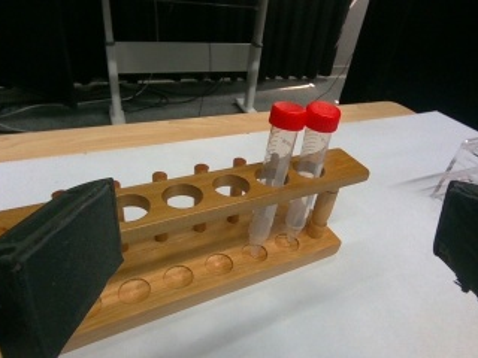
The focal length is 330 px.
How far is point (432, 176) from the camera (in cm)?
40.9
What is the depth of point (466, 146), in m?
0.326
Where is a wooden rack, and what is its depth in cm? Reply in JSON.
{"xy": [191, 260], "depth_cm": 23.5}
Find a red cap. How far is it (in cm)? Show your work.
Position in the image: (287, 118)
Edges: (271, 110), (305, 121)
Size in the image = √((305 - 271)² + (121 - 110)²) = 36 px
Physical size ≈ 2.0 cm
Depth = focal length × physical size / size in the image = 330 × 2.0 / 36 = 18.3 cm
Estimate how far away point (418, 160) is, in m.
0.442
